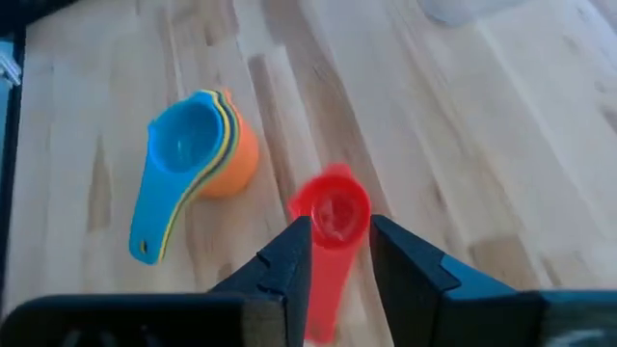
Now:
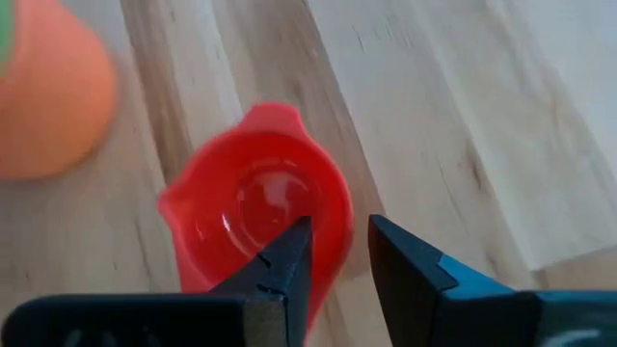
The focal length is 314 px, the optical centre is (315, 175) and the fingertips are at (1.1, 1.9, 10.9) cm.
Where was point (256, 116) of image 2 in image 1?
[329, 169]
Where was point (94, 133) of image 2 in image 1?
[249, 177]
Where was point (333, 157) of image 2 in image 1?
[364, 187]
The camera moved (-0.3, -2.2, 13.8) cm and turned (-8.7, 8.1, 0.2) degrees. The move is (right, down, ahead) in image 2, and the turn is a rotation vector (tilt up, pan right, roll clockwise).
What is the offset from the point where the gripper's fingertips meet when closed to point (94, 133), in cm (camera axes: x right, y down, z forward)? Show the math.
In image 1: (249, 177)
Lens distortion: small
With the camera's turn undone = (249, 177) rotated by (8.7, -8.1, -0.2) degrees = (200, 128)
Shift in x = 200 − 94 = 106 px
Pixels from centre = 200 − 315 = -115 px
Depth = (focal length × move right − pixels from centre × move ahead) ÷ shift = (314 × (-0.3) − (-115) × 13.8) ÷ 106 = (-94.2 − (-1587)) ÷ 106 = 1492.8 ÷ 106 = 14.1 cm
Right of the camera = (x − centre x) × depth ÷ focal length = (94 − 315) × 14.1 ÷ 314 = -9.9 cm
Down from the camera = (y − centre y) × depth ÷ focal length = (133 − 175) × 14.1 ÷ 314 = -1.9 cm
Offset = (right, down, depth) − fingertips = (-9.9, -1.9, 14.1) − (1.1, 1.9, 10.9) = (-11.0, -3.8, 3.2) cm
Would closing now pinch that exact spot? no
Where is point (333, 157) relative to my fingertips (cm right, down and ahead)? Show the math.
In image 1: (364, 187)
Lens distortion: small, but the point shifts too little to triangulate reliably
Estimated depth ≈ 13.6 cm
Right of the camera = (x − centre x) × depth ÷ focal length = (333 − 315) × 13.6 ÷ 314 = 0.8 cm
Down from the camera = (y − centre y) × depth ÷ focal length = (157 − 175) × 13.6 ÷ 314 = -0.8 cm
Offset = (right, down, depth) − fingertips = (0.8, -0.8, 13.6) − (1.1, 1.9, 10.9) = (-0.3, -2.7, 2.7) cm
Would closing now pinch that exact spot? no
